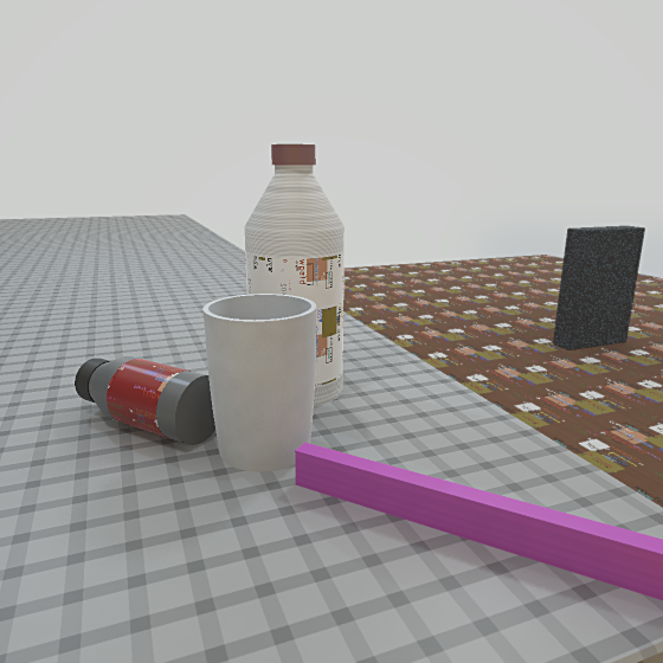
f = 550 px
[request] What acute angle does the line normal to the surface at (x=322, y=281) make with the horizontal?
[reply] Roughly 0 deg.
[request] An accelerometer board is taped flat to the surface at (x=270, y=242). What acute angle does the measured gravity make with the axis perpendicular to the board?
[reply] Roughly 90 deg.
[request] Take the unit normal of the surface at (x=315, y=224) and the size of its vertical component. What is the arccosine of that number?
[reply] Roughly 59 deg.
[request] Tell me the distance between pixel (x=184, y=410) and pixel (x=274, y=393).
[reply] Roughly 6 centimeters.
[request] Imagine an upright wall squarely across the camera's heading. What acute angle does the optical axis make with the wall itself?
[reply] Roughly 73 deg.
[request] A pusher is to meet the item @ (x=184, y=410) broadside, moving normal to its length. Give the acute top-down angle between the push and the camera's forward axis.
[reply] Roughly 30 deg.
